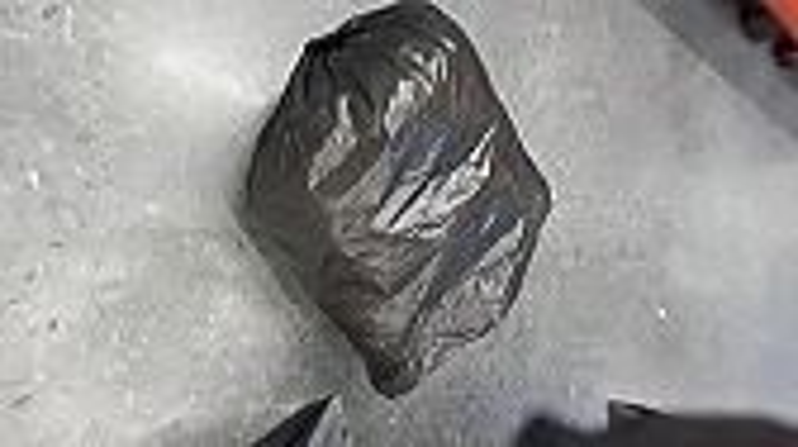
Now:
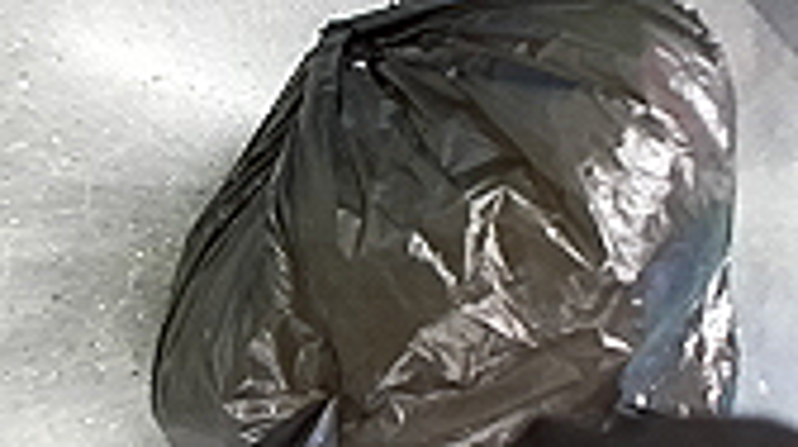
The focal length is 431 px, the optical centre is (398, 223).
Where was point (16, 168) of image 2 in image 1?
[197, 92]
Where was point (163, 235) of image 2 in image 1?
[256, 132]
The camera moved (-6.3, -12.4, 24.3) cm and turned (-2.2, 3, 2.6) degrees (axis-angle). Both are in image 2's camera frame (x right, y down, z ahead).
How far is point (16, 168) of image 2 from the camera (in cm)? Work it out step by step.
Same point in image 1: (197, 92)
Lens distortion: small
With the camera's turn undone = (197, 92) rotated by (2.2, -3, -2.6) degrees = (160, 80)
Disparity in x = 160 - 16 = 144 px
Pixels from centre = 160 - 398 = -238 px
Depth = (focal length × move right - pixels from centre × move ahead) / disparity = (431 × (-6.3) - (-238) × 24.3) / 144 = (-2715.3 - (-5783.4)) / 144 = 3068.1 / 144 = 21.3 cm
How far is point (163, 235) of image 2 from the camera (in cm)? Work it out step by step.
Same point in image 1: (256, 132)
Lens distortion: small
With the camera's turn undone = (256, 132) rotated by (2.2, -3, -2.6) degrees = (225, 120)
Disparity in y = 120 - 235 = -115 px
Pixels from centre = 120 - 223 = -103 px
Depth = (focal length × move down - pixels from centre × move ahead) / disparity = (431 × (-12.4) - (-103) × 24.3) / (-115) = (-5344.4 - (-2502.9)) / (-115) = -2841.5 / (-115) = 24.7 cm
